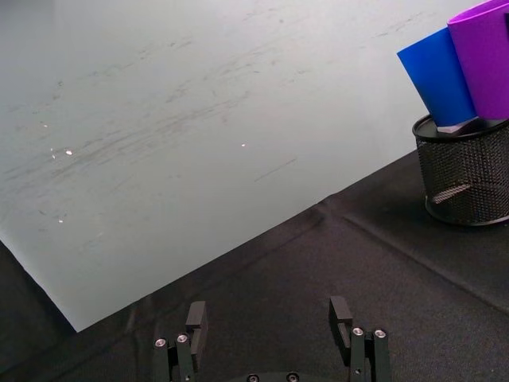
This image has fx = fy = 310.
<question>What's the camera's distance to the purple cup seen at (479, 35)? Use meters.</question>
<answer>0.232 meters</answer>
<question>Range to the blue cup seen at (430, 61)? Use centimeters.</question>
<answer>25.8 centimeters</answer>
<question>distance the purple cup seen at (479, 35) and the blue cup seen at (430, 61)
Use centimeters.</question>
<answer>3.5 centimeters</answer>
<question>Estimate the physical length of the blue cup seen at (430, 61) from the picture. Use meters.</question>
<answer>0.081 meters</answer>
